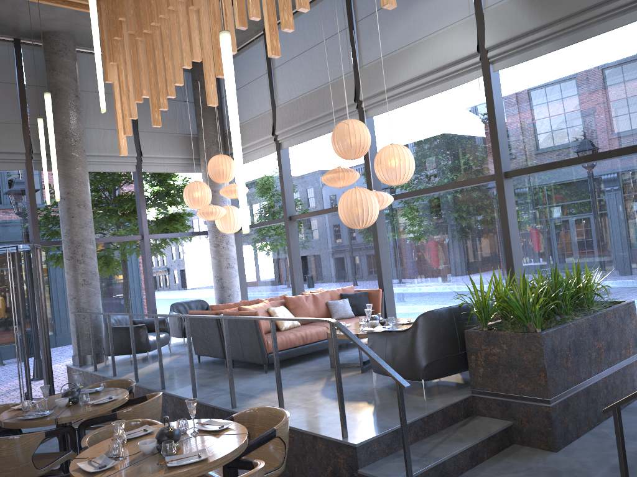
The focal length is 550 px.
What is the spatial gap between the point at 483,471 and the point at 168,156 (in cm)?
823

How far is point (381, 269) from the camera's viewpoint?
7889 mm

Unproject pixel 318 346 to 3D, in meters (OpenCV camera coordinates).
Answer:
(0.00, 1.38, 6.99)

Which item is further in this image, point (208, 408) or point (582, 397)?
point (208, 408)

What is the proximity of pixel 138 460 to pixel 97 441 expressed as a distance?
3.05ft

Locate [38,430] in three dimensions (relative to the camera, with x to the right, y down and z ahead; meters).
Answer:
(-3.63, 2.49, 7.17)

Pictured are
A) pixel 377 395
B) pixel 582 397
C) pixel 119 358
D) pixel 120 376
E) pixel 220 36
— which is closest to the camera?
pixel 220 36

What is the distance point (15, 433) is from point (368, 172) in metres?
5.32

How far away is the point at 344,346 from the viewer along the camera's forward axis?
25.3ft

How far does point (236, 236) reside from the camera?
35.9ft

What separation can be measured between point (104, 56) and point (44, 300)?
397 centimetres

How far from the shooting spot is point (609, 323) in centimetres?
495

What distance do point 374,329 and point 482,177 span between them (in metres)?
2.62

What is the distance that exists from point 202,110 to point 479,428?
26.7 feet

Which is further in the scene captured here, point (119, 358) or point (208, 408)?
point (119, 358)

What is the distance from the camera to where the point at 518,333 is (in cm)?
433

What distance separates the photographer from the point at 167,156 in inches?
408

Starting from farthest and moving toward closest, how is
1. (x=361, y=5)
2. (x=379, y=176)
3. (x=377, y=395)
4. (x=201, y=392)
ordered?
(x=361, y=5) → (x=379, y=176) → (x=201, y=392) → (x=377, y=395)

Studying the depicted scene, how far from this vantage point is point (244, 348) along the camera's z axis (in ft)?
22.0

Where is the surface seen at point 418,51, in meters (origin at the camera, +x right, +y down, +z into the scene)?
(1.29, -2.43, 7.14)

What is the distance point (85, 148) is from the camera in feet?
29.7

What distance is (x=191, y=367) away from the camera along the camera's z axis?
5.67 metres
